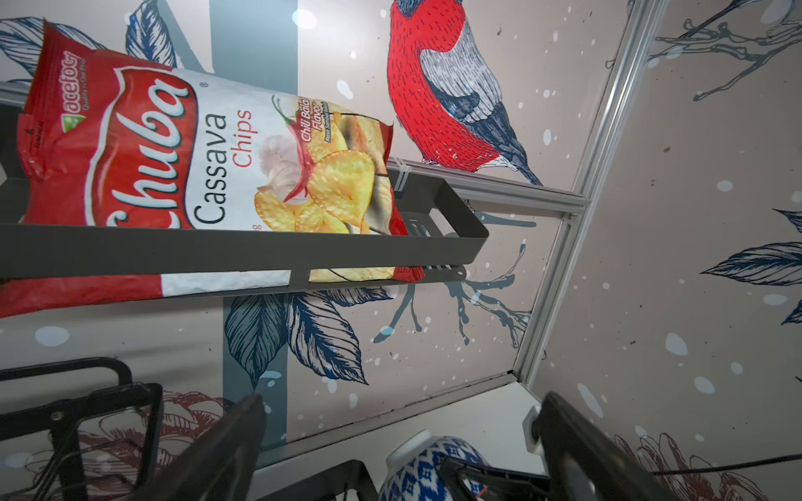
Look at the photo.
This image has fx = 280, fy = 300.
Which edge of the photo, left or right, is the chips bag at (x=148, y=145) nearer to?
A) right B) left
B
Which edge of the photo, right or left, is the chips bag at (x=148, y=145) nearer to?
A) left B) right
A
